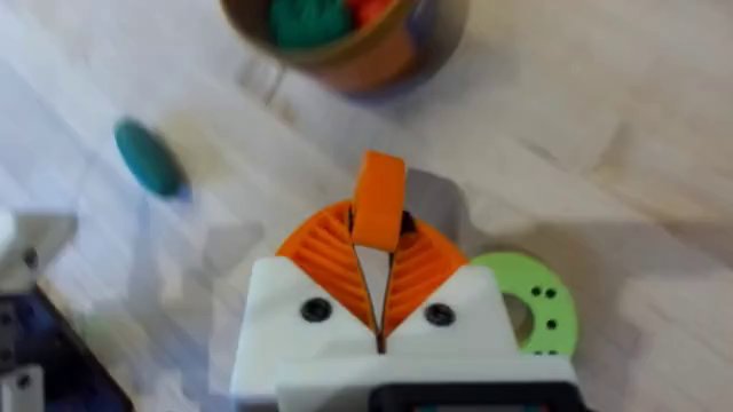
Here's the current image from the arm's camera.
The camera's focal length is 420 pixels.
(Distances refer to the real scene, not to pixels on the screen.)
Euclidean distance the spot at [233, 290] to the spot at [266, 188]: 9.3cm
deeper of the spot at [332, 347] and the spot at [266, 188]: the spot at [266, 188]
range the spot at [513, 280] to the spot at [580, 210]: 6.7cm
